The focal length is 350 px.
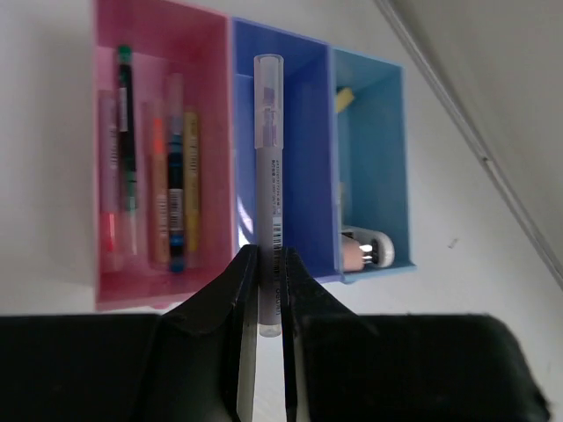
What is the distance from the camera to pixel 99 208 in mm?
228

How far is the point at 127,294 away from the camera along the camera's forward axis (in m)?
0.186

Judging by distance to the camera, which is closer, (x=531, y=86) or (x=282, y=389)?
(x=282, y=389)

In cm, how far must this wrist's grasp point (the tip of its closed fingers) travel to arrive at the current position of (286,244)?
14.5

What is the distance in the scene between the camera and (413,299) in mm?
378

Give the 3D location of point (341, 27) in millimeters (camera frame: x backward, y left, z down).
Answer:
(-346, -59, -191)

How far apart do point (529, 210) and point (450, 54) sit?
26.9 cm

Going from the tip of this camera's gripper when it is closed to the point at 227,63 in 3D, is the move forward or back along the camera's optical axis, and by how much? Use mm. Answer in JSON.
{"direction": "forward", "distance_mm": 56}

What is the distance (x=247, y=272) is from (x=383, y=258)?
6.62 inches

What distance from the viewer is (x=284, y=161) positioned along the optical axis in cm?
29.8

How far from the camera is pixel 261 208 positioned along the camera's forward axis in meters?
0.148

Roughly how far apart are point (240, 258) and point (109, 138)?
16.0 centimetres

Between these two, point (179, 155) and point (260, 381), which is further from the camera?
point (260, 381)

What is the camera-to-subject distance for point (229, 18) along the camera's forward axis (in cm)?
20.5

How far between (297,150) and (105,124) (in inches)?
5.53

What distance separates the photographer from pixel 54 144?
22.2 centimetres

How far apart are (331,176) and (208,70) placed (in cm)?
11.1

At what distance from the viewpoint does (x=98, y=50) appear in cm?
23.1

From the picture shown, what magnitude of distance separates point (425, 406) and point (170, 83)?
26.9cm

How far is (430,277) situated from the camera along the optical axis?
1.288 feet

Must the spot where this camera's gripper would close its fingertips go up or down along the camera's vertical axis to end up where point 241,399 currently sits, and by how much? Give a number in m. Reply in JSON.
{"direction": "down", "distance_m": 0.023}

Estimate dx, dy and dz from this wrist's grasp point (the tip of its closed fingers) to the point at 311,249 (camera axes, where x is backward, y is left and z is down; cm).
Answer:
(-11.2, -2.7, 0.9)

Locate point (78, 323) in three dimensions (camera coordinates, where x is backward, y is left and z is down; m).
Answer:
(-0.034, 0.020, 0.011)

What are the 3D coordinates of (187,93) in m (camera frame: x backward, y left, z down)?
(-0.257, 0.072, -0.092)

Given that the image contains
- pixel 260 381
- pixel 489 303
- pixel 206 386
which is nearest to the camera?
pixel 206 386

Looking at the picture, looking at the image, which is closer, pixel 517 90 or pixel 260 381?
pixel 260 381

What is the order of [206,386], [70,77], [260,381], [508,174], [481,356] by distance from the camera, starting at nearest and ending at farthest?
1. [481,356]
2. [206,386]
3. [70,77]
4. [260,381]
5. [508,174]
